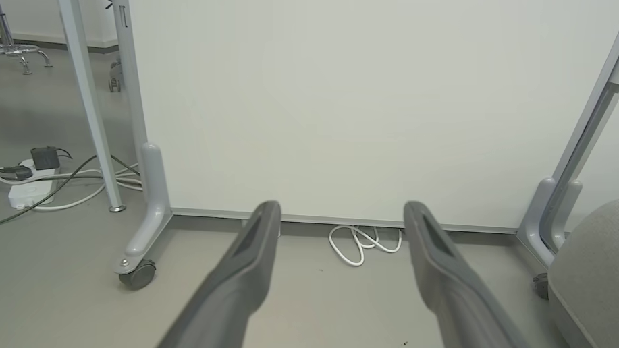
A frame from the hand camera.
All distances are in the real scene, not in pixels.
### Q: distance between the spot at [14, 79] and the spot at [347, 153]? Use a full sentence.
As the crow flies, the spot at [14, 79] to the spot at [347, 153] is 211.7 centimetres.

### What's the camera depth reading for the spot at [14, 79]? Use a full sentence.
The spot at [14, 79] sits 194.4 centimetres from the camera.

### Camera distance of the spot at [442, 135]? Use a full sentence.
The spot at [442, 135] lies at roughly 71.6 centimetres from the camera.

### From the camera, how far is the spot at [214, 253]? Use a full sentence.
Relative to the camera, the spot at [214, 253] sits at a depth of 80.8 centimetres.

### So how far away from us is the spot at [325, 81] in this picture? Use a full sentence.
Judging by eye, the spot at [325, 81] is 67.5 centimetres from the camera.

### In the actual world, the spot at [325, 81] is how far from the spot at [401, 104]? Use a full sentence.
Measured in 3D, the distance from the spot at [325, 81] to the spot at [401, 104] is 16.6 centimetres.

